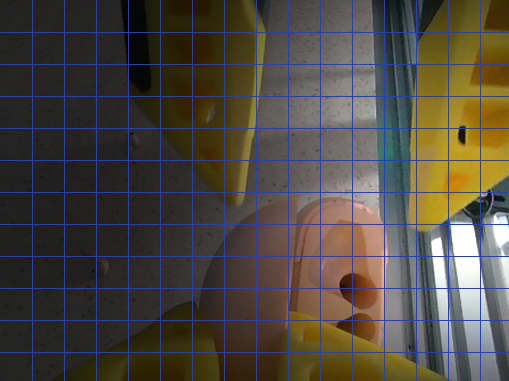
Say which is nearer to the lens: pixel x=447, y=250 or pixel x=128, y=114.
pixel x=447, y=250

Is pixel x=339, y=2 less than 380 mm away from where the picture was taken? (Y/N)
N

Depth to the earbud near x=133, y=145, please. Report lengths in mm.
425 mm

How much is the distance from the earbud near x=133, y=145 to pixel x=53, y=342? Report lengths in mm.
187 mm

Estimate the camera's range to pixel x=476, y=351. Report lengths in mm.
333 mm

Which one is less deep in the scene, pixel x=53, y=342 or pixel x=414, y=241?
pixel x=53, y=342

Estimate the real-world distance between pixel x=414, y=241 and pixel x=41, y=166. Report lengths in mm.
350 mm

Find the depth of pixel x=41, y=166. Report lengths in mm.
419 mm

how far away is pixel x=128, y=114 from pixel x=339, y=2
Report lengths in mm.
320 mm

